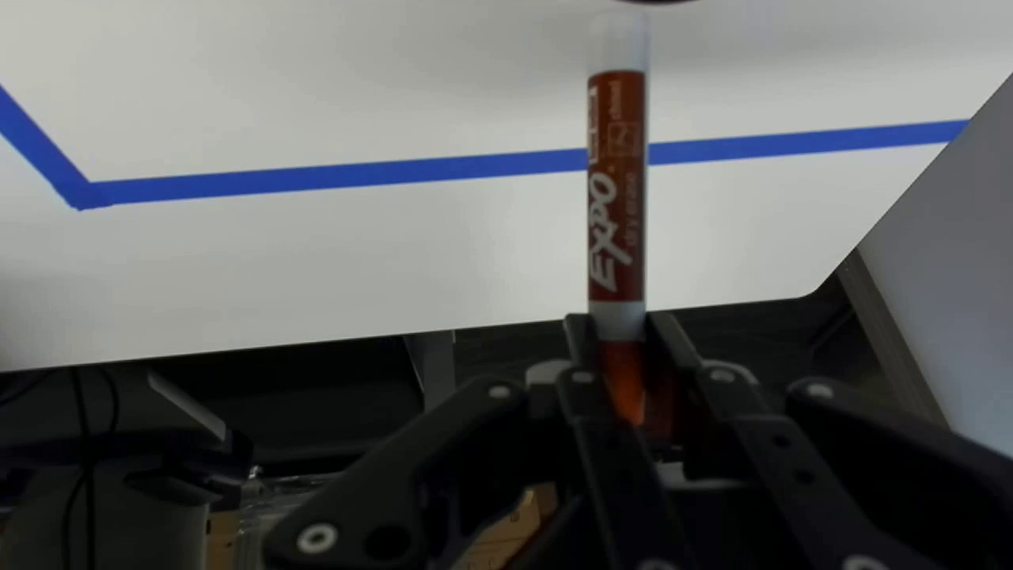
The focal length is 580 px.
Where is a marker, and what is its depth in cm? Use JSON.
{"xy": [620, 28], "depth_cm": 15.5}
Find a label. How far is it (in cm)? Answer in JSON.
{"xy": [617, 101], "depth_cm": 15.8}
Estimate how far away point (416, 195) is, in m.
0.422
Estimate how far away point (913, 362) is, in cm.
135.4
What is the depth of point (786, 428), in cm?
10.1
